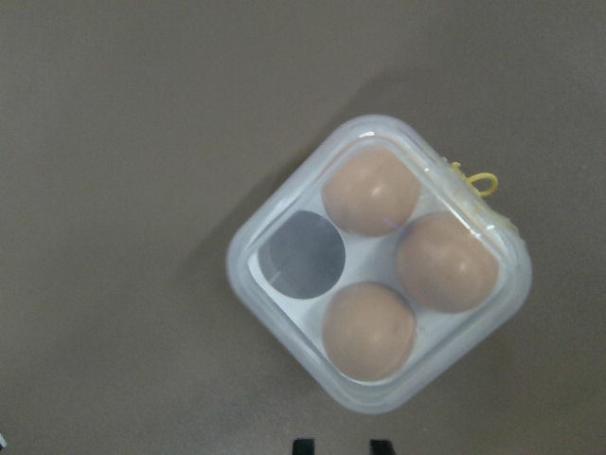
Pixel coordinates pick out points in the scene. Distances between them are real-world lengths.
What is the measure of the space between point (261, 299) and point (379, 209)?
76mm

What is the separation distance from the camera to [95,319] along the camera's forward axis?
271 millimetres

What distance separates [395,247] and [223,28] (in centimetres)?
15.1

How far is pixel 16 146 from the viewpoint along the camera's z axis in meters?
0.27

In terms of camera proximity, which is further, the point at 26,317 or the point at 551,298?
the point at 26,317

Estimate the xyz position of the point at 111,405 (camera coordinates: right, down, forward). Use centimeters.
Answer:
(-12.0, 11.2, 27.3)

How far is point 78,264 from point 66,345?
0.174 ft

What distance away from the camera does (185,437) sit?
0.863ft

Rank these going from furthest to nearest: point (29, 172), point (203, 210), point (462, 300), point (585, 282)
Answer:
point (29, 172)
point (203, 210)
point (585, 282)
point (462, 300)

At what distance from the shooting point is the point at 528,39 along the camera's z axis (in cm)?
20.8

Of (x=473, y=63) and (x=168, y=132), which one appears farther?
(x=168, y=132)

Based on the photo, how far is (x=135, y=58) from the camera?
0.825ft

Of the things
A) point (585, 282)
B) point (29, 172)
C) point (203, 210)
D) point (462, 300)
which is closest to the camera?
point (462, 300)

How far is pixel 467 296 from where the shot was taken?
176 mm

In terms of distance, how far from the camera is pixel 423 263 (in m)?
0.18

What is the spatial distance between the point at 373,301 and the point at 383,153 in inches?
2.49

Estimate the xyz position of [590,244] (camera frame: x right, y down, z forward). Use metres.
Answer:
(0.137, 0.009, 0.209)

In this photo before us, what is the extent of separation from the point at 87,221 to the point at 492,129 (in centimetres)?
23.5

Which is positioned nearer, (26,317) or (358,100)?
(358,100)

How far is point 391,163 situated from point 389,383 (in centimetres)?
9.7

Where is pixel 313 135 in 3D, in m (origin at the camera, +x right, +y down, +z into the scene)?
(0.005, -0.049, 0.234)

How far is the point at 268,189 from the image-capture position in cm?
24.1

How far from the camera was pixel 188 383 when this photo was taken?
26.0cm
